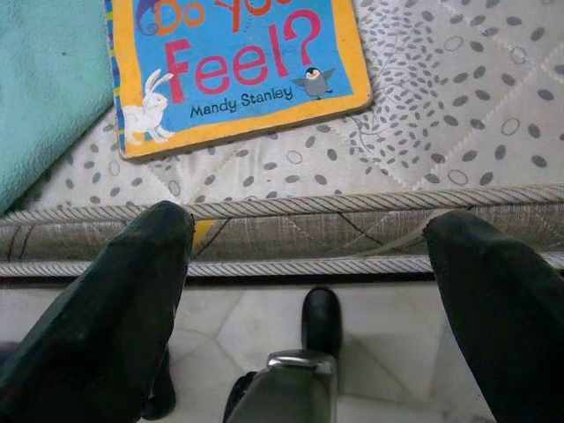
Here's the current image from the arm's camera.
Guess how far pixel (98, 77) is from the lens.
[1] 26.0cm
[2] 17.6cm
1
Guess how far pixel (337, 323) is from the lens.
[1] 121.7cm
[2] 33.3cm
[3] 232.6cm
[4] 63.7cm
4
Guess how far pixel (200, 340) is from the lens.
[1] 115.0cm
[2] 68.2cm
2
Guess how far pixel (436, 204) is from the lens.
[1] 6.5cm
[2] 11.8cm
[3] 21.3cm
3
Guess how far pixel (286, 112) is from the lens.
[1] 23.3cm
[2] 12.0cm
1
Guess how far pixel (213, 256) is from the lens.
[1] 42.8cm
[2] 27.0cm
2
